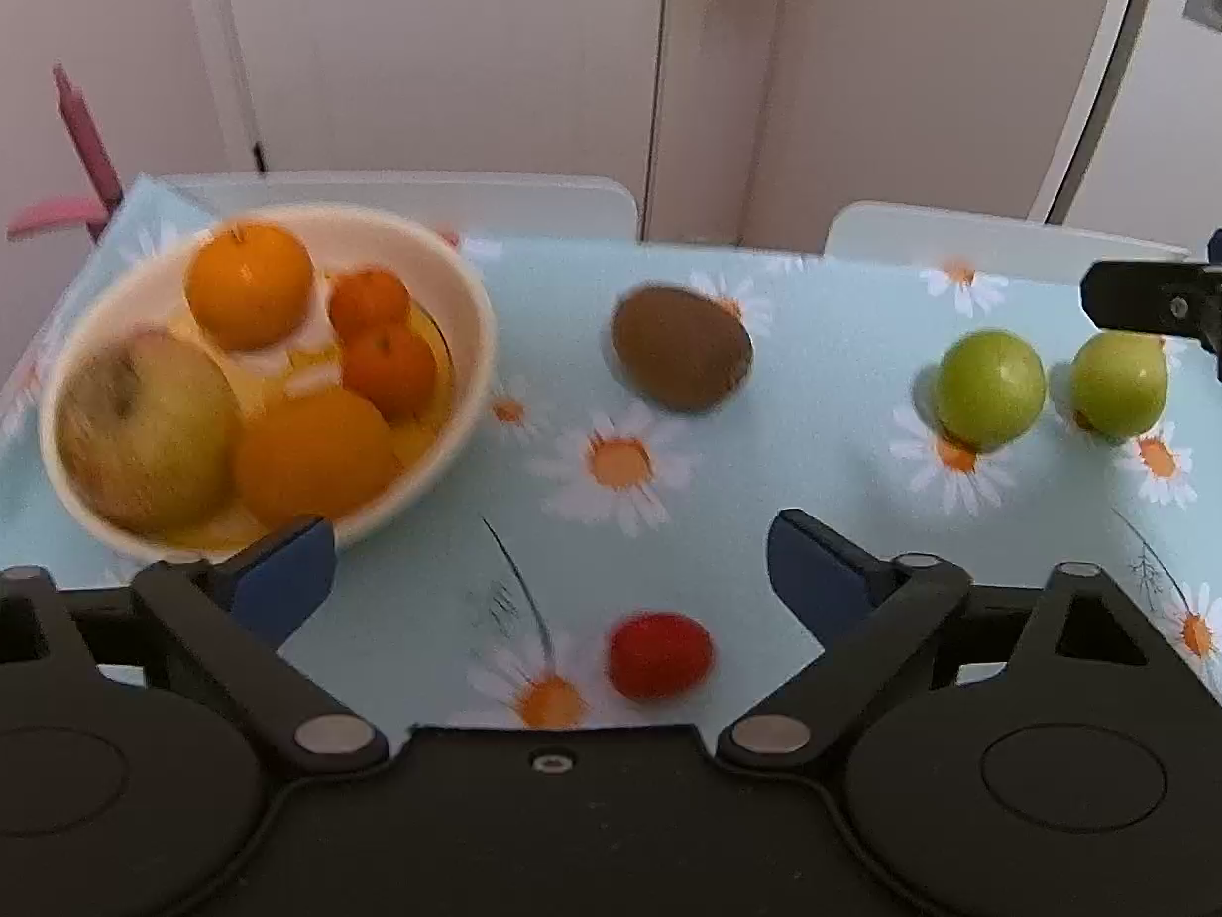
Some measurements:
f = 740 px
Input: which is smaller irl, the red fruit at (x=659, y=653) or the green apple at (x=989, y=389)
Output: the red fruit
Input: Say whether the red fruit at (x=659, y=653) appears up or down from the brown kiwi in the image.
Output: down
Input: Is the brown kiwi narrow enough to fit between gripper fingers opened all the way to 3.6cm? (Y/N)
Output: N
Input: The brown kiwi stays where it is. Does the green apple need to be moved left or right to reach it?
Output: left
